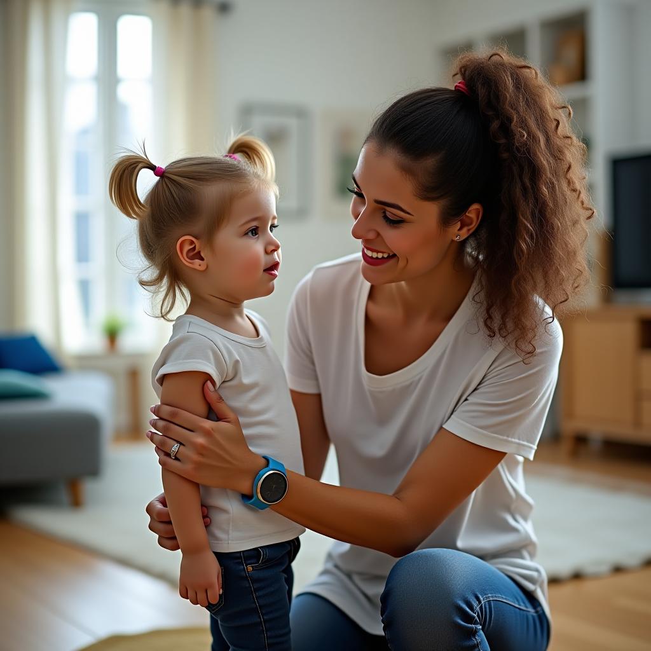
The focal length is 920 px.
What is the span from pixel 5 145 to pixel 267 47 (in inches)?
76.5

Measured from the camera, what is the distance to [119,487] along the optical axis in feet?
14.4

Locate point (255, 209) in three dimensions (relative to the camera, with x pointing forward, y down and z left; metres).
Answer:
(1.52, -0.19, 0.11)

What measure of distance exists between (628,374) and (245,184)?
391cm

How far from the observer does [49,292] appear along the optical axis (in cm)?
584

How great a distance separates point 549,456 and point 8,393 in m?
3.00

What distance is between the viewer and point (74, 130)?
239 inches

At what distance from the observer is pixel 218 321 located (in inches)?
60.3

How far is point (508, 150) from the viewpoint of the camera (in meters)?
1.58

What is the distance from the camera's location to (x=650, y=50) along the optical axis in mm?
5738

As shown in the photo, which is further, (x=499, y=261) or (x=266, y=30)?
(x=266, y=30)

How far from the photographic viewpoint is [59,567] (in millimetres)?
3193

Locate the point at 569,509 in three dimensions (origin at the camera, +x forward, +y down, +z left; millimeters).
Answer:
(3912, 781, -1034)

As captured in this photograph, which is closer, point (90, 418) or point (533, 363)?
point (533, 363)

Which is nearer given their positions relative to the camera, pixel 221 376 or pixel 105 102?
pixel 221 376

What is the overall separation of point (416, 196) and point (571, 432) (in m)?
4.00

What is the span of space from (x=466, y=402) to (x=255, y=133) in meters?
5.21

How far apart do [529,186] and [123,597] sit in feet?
6.35

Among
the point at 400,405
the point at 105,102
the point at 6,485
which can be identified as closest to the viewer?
the point at 400,405

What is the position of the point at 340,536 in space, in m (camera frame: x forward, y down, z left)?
(1.56, 0.36, -0.03)

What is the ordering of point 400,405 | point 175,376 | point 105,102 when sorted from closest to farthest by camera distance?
point 175,376
point 400,405
point 105,102

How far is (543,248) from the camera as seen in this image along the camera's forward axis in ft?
5.25

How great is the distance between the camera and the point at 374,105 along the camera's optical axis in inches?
273
